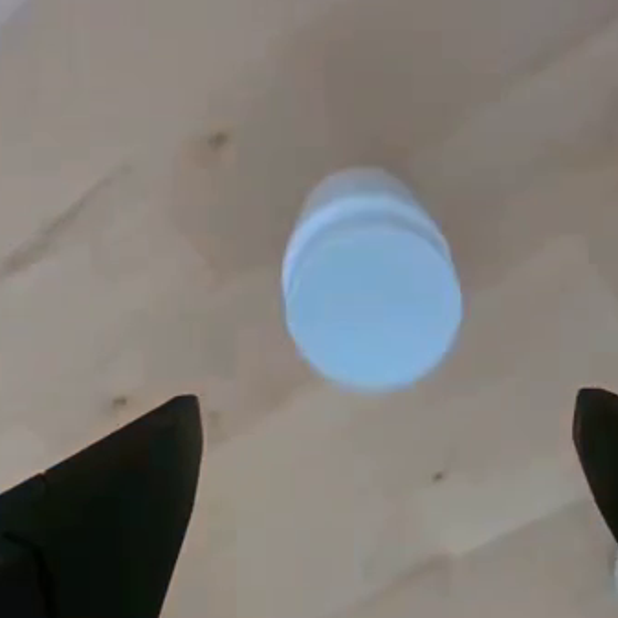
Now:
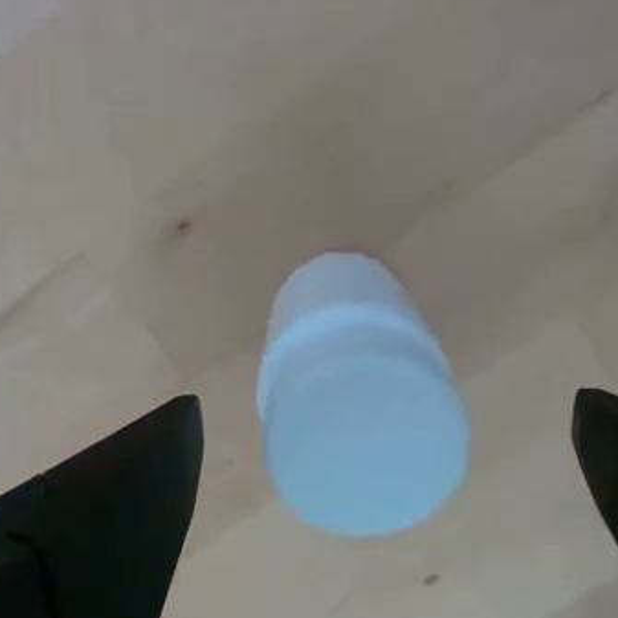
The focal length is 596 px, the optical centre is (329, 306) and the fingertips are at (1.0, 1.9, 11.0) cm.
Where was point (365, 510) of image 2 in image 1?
[368, 364]
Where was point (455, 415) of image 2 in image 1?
[447, 287]
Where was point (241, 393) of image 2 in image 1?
[269, 292]
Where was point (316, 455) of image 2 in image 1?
[327, 313]
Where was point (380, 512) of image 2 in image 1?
[381, 367]
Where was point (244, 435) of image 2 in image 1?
[274, 327]
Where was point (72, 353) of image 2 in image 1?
[119, 257]
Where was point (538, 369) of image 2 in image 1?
[540, 286]
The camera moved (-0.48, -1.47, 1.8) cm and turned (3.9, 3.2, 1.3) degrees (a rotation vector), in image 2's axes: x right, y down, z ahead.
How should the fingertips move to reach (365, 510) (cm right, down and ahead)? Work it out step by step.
Same point in image 1: (368, 364)
Lens distortion: small
With the camera's turn undone = (368, 364) rotated by (-3.9, -3.2, -1.3) degrees = (337, 405)
Shift in y = 405 − 510 = -105 px
Pixels from centre = 405 − 306 = 99 px
Depth = (focal length × move down − pixels from centre × move ahead) / shift = (596 × (-1.47) − 99 × 1.8) / (-105) = (-876.12 − 178.2) / (-105) = -1054.32 / (-105) = 10.0 cm
Right of the camera = (x − centre x) × depth / focal length = (365 − 329) × 10.0 / 596 = 0.6 cm
Down from the camera = (y − centre y) × depth / focal length = (510 − 306) × 10.0 / 596 = 3.4 cm
Offset = (right, down, depth) − fingertips = (0.6, 3.4, 10.0) − (1.0, 1.9, 11.0) = (-0.4, 1.5, -1.0) cm
Would closing now pinch that exact spot? maybe
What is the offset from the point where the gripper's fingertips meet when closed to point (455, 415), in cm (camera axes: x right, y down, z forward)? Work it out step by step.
Same point in image 1: (447, 287)
Lens distortion: small
With the camera's turn undone = (447, 287) rotated by (-3.9, -3.2, -1.3) degrees = (413, 325)
Shift in y = 325 − 415 = -90 px
Pixels from centre = 325 − 306 = 19 px
Depth = (focal length × move down − pixels from centre × move ahead) / shift = (596 × (-1.47) − 19 × 1.8) / (-90) = (-876.12 − 34.2) / (-90) = -910.32 / (-90) = 10.1 cm
Right of the camera = (x − centre x) × depth / focal length = (455 − 329) × 10.1 / 596 = 2.1 cm
Down from the camera = (y − centre y) × depth / focal length = (415 − 306) × 10.1 / 596 = 1.8 cm
Offset = (right, down, depth) − fingertips = (2.1, 1.8, 10.1) − (1.0, 1.9, 11.0) = (1.1, -0.1, -0.9) cm
Would closing now pinch that exact spot? yes
